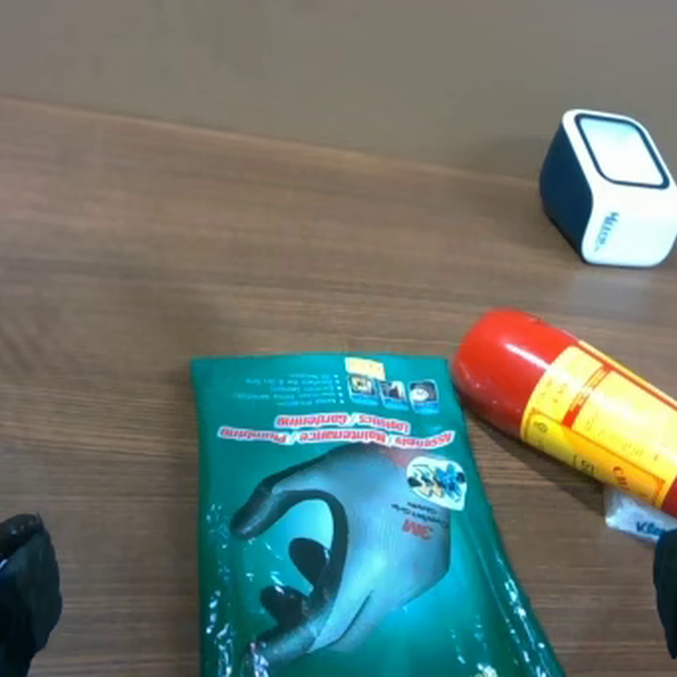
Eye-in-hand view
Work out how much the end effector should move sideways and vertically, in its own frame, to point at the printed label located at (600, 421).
To center the printed label located at (600, 421) on the tool axis, the gripper moves 4.2 inches right and 3.9 inches down.
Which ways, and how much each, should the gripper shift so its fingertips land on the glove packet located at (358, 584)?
0.1 inches left, 4.9 inches down and 4.1 inches forward to reach the glove packet located at (358, 584).
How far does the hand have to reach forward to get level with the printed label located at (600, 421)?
6.9 inches.
